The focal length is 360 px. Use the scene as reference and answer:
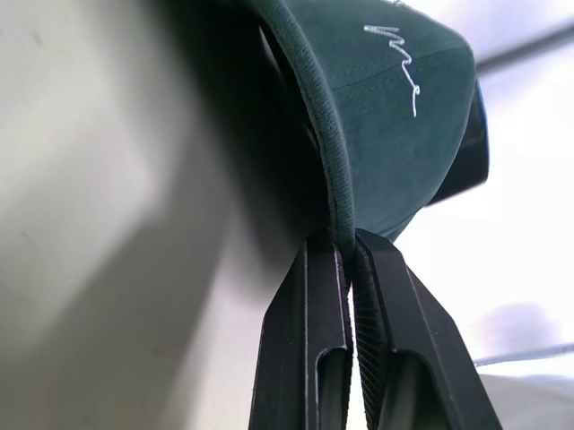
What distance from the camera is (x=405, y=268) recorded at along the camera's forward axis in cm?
7.3

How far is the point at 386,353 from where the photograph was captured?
5.9cm

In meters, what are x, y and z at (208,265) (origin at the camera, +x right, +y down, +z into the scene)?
(-0.023, 0.016, 0.110)

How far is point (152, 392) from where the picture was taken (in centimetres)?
8.3

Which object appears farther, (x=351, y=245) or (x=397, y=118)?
(x=397, y=118)

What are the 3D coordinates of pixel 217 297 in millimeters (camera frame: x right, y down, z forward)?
(-20, 26, 110)

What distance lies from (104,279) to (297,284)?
4.4cm

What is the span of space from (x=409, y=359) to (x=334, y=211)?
0.038m

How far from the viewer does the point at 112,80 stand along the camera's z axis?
9.9 cm

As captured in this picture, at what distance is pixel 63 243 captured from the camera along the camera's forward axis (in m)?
0.075

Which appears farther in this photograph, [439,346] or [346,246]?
[346,246]

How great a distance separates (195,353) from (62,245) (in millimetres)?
45

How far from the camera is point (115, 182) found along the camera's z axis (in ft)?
0.295

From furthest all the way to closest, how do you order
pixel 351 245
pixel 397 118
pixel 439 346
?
pixel 397 118
pixel 351 245
pixel 439 346

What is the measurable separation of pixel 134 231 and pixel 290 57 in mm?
57

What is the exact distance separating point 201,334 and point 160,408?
21 millimetres

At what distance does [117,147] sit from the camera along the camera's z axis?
9.4 centimetres

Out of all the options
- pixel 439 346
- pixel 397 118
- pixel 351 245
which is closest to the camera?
pixel 439 346

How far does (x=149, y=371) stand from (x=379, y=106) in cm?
10.1

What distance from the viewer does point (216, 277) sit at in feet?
0.368

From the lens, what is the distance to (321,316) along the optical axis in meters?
0.064

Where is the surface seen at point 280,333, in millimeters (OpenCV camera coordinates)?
(0, 22, 65)
